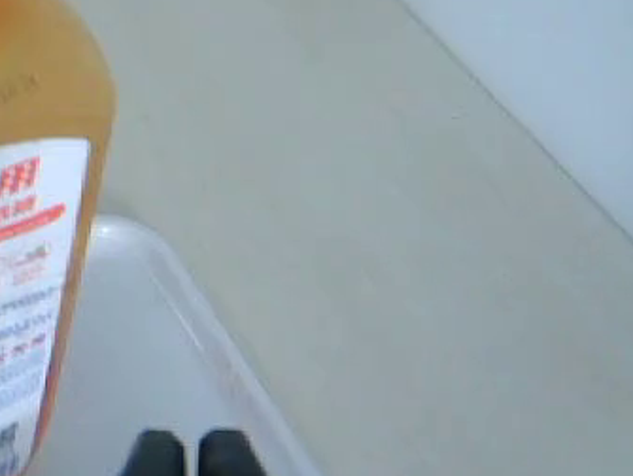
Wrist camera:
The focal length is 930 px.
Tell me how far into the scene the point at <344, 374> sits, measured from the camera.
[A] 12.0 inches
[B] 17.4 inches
[B]
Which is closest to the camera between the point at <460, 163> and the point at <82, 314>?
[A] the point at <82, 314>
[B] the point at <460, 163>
[A]
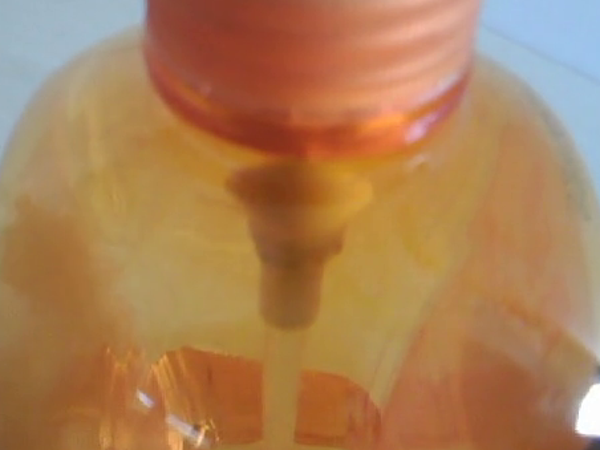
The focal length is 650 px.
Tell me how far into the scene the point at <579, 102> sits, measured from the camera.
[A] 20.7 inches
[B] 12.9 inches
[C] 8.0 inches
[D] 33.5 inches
[A]
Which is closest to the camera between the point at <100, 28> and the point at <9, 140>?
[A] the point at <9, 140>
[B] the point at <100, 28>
[A]
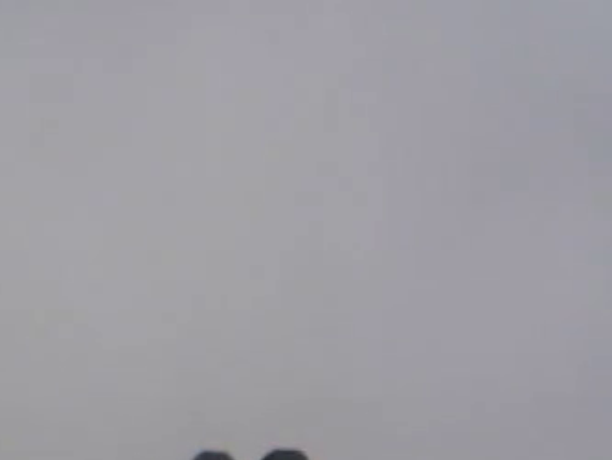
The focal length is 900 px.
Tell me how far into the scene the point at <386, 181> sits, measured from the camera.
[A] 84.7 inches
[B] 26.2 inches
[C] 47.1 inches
[B]
